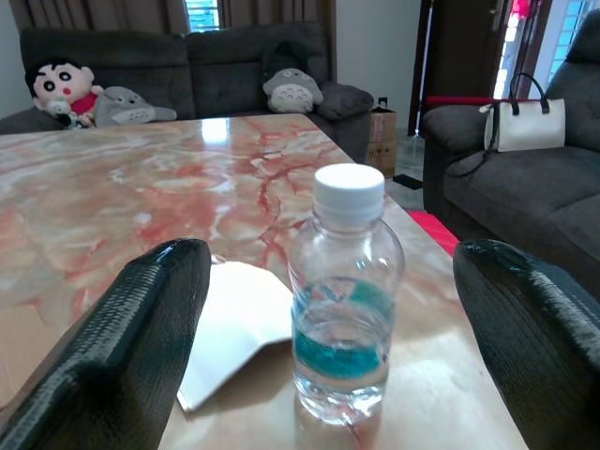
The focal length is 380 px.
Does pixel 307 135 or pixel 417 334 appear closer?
pixel 417 334

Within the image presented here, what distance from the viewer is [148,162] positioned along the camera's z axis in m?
0.567

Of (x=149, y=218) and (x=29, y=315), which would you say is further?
(x=149, y=218)

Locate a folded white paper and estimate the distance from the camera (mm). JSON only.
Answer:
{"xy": [234, 323], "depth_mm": 224}

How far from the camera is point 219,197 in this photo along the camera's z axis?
0.447m

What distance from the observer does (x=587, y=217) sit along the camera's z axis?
0.982 metres

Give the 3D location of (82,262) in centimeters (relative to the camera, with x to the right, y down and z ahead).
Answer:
(-19.5, 3.4, 33.0)

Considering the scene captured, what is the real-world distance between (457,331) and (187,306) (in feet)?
0.734

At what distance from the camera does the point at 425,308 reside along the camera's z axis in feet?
0.906

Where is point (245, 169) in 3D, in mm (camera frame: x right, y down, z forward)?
(-82, -77, 531)

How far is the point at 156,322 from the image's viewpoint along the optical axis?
65 millimetres

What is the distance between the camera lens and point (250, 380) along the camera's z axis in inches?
8.68

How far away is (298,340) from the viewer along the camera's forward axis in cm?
17.5

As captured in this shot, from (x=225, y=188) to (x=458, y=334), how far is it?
31.9 centimetres

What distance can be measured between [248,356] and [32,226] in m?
0.320

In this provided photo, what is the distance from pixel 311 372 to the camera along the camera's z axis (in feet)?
0.583

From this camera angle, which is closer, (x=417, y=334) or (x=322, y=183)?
(x=322, y=183)

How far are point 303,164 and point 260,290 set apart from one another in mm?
319
